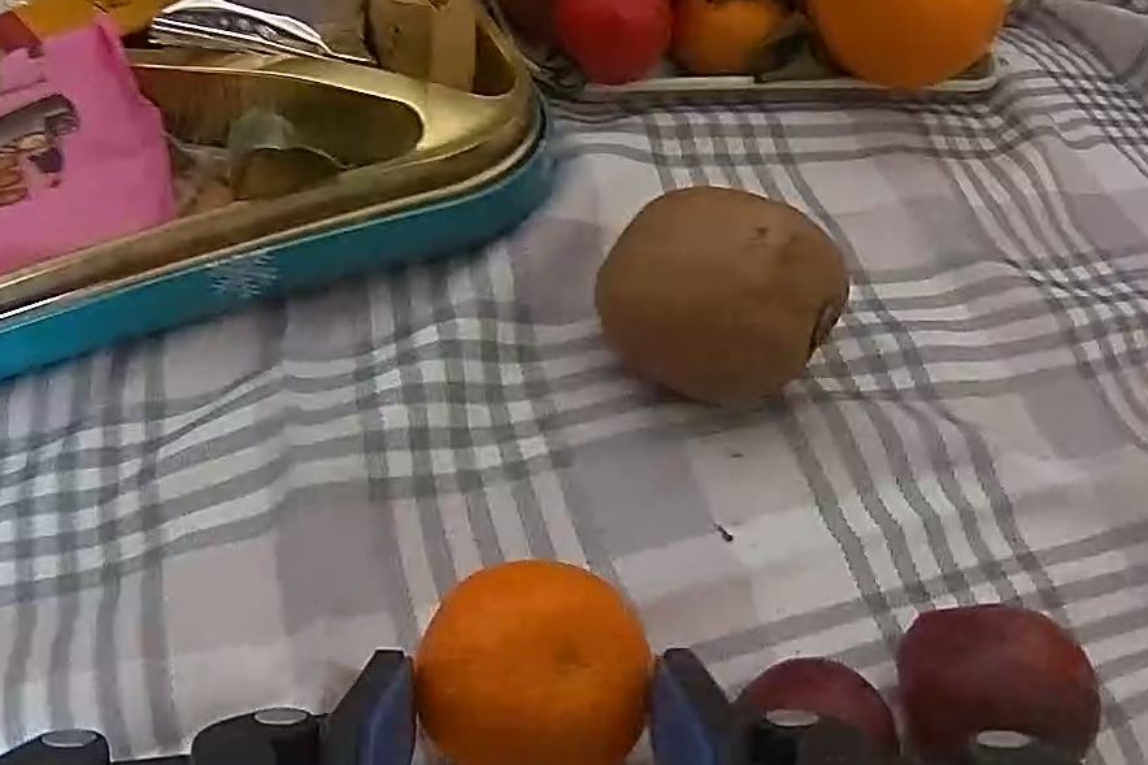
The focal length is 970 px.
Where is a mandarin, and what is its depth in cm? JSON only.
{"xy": [531, 665], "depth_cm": 14.1}
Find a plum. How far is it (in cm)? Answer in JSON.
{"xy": [986, 665], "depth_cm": 15.7}
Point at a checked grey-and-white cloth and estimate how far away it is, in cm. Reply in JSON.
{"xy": [373, 448], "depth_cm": 21.5}
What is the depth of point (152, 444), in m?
0.216
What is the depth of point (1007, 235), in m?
0.272
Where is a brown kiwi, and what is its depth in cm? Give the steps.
Position in the image: (718, 290)
Edges: (616, 242), (821, 345)
Size in pixels = √((821 - 616)² + (345 - 242)²) = 229 px
Actual size ≈ 5.2 cm
Depth = focal length · actual size / size in pixels = 970 · 5.2 / 229 = 22.0 cm
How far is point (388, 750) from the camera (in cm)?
11.7
